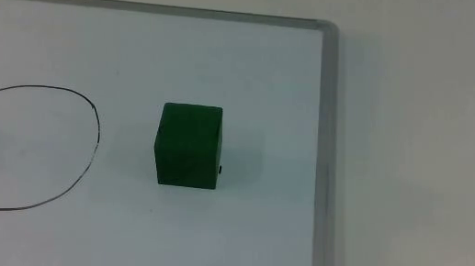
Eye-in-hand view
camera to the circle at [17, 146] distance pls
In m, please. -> 0.497 m.
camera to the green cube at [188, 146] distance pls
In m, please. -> 0.431 m.
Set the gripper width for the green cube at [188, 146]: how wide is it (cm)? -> 5.1 cm.
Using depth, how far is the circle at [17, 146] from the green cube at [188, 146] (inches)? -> 6.6 in.
